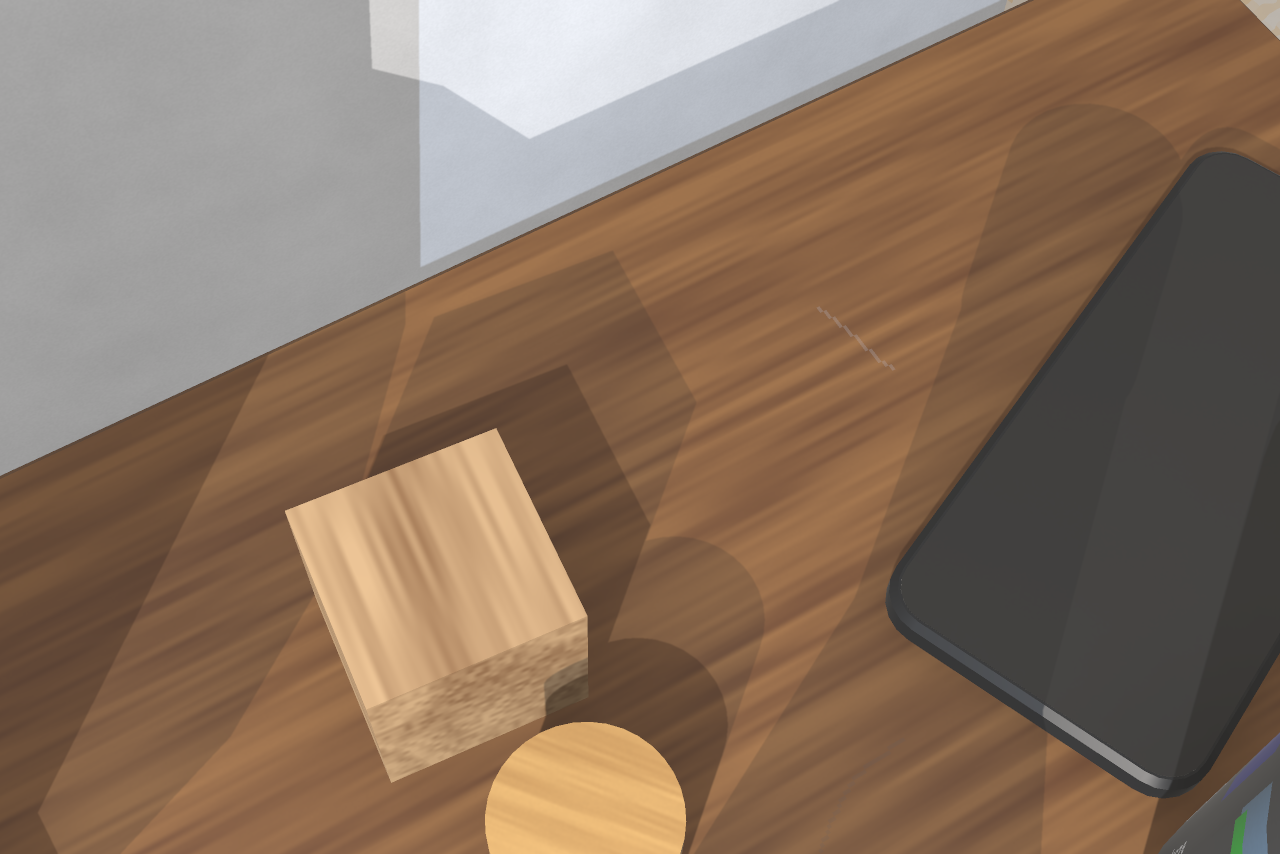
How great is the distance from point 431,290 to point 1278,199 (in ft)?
0.614

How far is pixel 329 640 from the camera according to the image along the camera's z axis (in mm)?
336

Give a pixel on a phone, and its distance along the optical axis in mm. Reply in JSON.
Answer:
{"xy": [1130, 503], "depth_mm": 345}

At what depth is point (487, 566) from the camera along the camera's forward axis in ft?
0.987

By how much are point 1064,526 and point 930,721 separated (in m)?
0.048

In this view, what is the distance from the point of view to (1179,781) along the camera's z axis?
1.046 ft

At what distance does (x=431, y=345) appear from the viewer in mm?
369

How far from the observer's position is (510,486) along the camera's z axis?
308 millimetres

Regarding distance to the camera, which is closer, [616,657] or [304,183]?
[616,657]

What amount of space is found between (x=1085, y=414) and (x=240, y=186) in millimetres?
201

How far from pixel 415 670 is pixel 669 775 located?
46mm

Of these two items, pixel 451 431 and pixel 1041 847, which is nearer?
pixel 1041 847

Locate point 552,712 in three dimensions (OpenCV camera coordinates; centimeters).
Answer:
(-1.7, 5.4, 33.0)

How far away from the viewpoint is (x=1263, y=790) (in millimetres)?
250

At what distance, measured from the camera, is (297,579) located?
0.342 meters

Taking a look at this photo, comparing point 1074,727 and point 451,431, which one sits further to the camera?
point 451,431

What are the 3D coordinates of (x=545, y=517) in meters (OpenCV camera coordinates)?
(-0.019, 0.018, 0.350)

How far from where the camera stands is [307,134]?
0.409m
